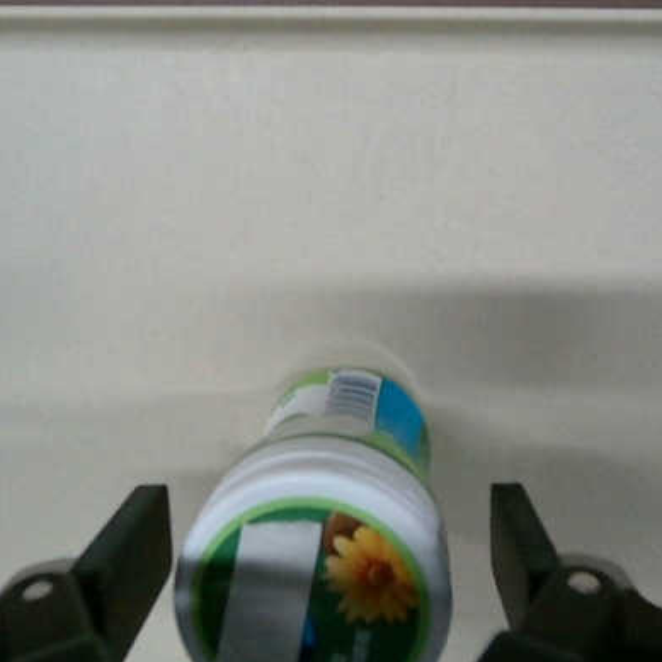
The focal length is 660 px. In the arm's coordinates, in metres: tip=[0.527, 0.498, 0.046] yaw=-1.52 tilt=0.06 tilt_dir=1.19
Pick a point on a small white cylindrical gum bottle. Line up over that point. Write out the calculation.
Small white cylindrical gum bottle: pixel (319, 547)
Spot straight below the gripper: (332, 498)
Error right in the image ≈ 0.002 m
Error up in the image ≈ 0.006 m (measured parallel to the ground, though from here the point appears below the landing spot)
Image right, in the arm's axes = (cos(yaw), sin(yaw)) = (cos(-1.52), sin(-1.52)) = (0.051, -0.999)
Image up, in the arm's axes = (-sin(yaw), cos(yaw)) = (0.999, 0.051)
Move = error right × image right + error up × image up = 0.002 × (0.051, -0.999) + 0.006 × (0.999, 0.051) = (0.006, -0.002) m
New position = tip + move = (0.527, 0.498) + (0.006, -0.002) = (0.533, 0.496) m
Length of the move = √(0.006² + (-0.002)²) = 0.006 m
Lined up already (within 0.02 m)? 0.006 < 0.02, so yes
